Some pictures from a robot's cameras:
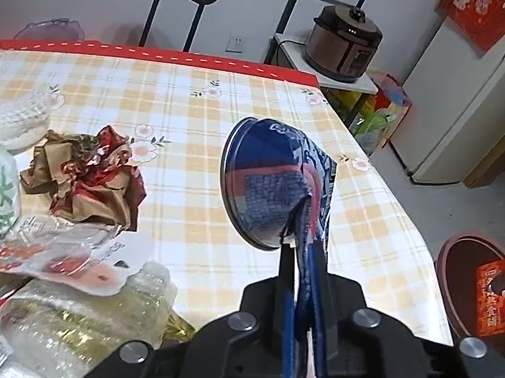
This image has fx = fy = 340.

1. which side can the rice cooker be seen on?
Right.
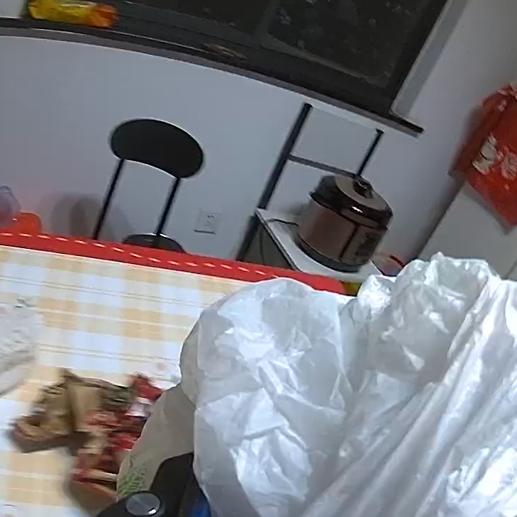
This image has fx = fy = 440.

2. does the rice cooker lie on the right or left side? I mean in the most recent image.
Right.
